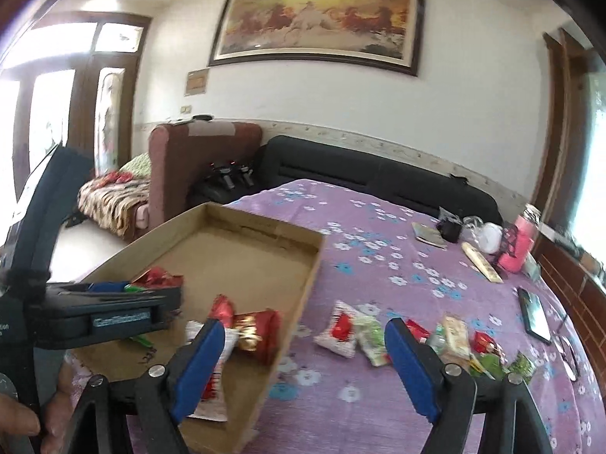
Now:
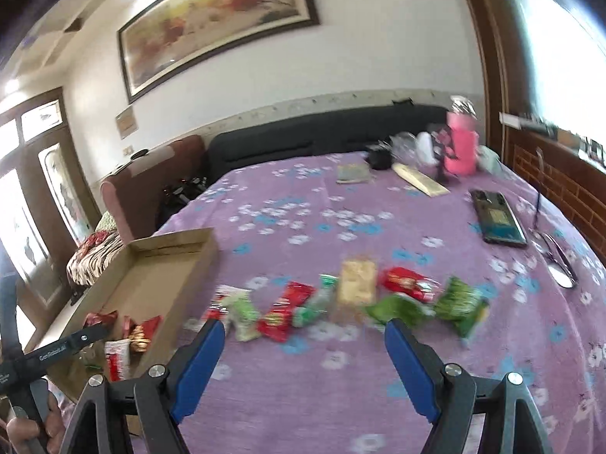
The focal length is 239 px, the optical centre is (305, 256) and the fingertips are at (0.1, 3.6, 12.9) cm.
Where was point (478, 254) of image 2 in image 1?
[522, 339]
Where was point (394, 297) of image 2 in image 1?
[489, 356]
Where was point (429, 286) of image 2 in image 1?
[502, 354]
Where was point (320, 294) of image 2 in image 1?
[435, 338]
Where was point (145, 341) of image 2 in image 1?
[257, 338]
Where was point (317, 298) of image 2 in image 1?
[435, 341]
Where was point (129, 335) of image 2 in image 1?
[234, 324]
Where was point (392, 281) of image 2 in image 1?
[481, 343]
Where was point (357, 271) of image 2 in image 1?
[456, 327]
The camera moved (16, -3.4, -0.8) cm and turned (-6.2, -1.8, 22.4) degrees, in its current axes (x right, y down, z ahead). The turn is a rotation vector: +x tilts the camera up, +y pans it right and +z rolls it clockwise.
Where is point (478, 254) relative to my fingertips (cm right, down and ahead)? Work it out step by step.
Same point in image 1: (522, 339)
Lens distortion: too large to triangulate
Estimated depth: about 24.8 cm
Right of the camera: about 22.2 cm
Down from the camera: about -0.3 cm
Offset = (right, down, depth) - fingertips = (22.2, -0.3, 24.8) - (0.1, 3.6, 12.9) = (22.1, -3.9, 11.9) cm
If I closed now, would that point be between the fingertips? no
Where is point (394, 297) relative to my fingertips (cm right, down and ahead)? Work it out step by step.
Same point in image 1: (489, 356)
Lens distortion: too large to triangulate
Estimated depth: about 18.9 cm
Right of the camera: about 7.5 cm
Down from the camera: about 3.5 cm
Offset = (right, down, depth) - fingertips = (7.5, 3.5, 18.9) - (0.1, 3.6, 12.9) = (7.4, -0.1, 6.0) cm
If I closed now, would that point be between the fingertips? no
